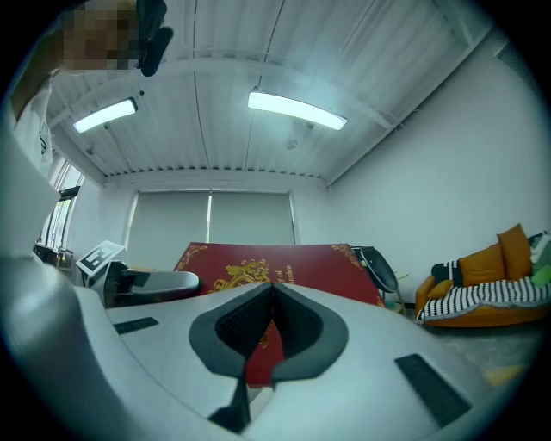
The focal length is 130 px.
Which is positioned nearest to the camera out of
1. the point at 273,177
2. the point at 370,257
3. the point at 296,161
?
the point at 370,257

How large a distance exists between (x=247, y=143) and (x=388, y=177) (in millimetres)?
2353

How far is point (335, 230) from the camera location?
2.686 m

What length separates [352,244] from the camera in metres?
2.306

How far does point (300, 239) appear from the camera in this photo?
2462 mm

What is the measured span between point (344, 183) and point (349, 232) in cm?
106.1

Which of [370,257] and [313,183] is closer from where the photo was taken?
[370,257]

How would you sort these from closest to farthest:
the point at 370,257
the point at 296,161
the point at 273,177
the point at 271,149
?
1. the point at 370,257
2. the point at 271,149
3. the point at 296,161
4. the point at 273,177

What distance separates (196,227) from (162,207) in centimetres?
93.7

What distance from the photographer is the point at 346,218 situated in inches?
98.24

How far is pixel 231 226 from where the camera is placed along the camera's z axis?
2474mm

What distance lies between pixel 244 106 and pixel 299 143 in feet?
3.509

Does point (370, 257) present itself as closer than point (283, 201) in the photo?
Yes

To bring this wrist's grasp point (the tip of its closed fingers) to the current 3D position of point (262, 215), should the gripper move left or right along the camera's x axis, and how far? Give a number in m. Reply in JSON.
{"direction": "left", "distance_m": 0.215}

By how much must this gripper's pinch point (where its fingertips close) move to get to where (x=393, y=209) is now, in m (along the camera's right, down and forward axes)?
(1.850, -0.185, 1.445)

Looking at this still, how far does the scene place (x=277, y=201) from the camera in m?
2.890

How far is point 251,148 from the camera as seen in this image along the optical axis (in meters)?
2.043

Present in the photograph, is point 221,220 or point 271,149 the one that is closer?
point 271,149

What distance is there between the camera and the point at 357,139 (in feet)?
6.031

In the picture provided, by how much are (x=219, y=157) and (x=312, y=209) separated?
7.150ft

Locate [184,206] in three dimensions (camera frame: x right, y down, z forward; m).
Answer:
(-1.818, -0.250, 2.360)

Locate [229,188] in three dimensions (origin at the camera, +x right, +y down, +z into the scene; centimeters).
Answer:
(-89.1, -62.2, 254.7)

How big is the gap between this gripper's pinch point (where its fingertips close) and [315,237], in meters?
2.607

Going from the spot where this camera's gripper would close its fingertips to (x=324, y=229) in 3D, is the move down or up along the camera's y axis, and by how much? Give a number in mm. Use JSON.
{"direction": "down", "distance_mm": 186}

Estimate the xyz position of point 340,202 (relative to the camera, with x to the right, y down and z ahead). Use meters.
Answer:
(1.517, -0.348, 2.682)

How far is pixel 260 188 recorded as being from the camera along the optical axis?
2.683 metres

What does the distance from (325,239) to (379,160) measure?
5.890 ft
